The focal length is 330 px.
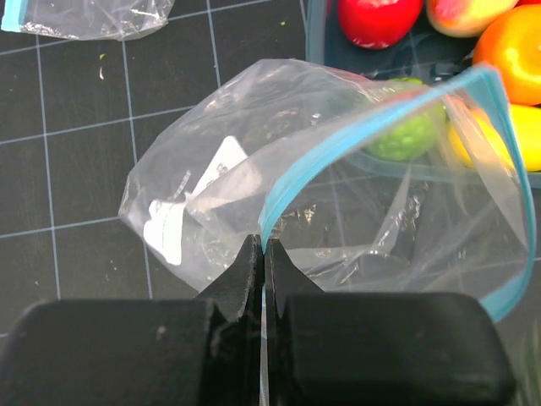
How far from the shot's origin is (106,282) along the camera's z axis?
1.166 feet

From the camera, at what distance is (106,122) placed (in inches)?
14.57

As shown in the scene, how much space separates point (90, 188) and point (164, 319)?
15.13 inches

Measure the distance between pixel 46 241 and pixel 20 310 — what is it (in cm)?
8.0

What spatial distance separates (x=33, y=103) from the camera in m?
0.379

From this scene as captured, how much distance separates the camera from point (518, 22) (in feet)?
0.889

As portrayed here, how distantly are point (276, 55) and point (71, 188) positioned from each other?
10.66 inches

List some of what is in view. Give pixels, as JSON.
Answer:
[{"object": "bag", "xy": [338, 228]}, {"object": "zipper", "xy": [338, 144]}]

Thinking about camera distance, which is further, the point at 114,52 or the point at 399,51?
the point at 114,52

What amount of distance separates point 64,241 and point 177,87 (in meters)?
0.211

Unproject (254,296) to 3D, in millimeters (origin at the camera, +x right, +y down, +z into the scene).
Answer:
(-5, 24, 87)

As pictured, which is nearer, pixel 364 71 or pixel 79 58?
pixel 364 71

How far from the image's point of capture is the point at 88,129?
0.371 metres

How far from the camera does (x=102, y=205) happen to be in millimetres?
363

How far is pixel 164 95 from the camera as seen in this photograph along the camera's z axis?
0.367 m

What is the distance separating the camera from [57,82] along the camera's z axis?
0.379 m

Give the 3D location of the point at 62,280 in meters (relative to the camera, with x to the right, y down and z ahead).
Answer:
(-0.229, 0.083, 0.359)

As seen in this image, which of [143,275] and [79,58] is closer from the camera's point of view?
[143,275]
